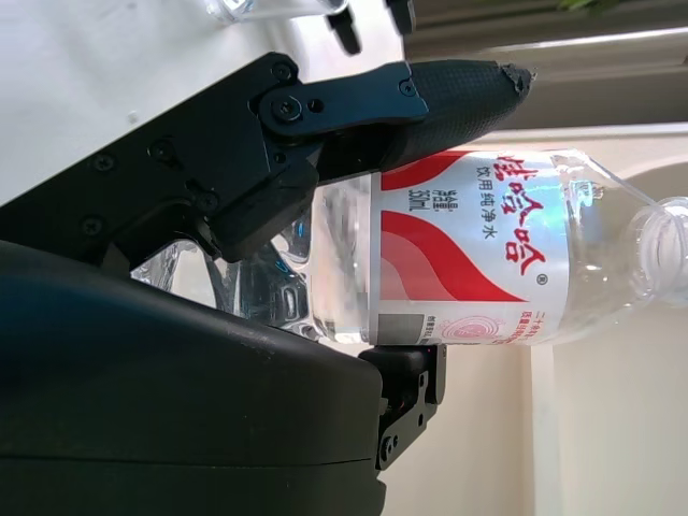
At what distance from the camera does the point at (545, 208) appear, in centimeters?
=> Looks like 10 cm.
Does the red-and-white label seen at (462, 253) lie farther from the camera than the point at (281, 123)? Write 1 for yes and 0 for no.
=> 1
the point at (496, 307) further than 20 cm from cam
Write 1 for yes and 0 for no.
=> 0
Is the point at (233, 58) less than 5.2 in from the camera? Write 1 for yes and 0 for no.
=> 0
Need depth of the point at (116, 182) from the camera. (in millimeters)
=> 70 mm.
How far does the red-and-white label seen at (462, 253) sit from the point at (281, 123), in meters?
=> 0.05 m
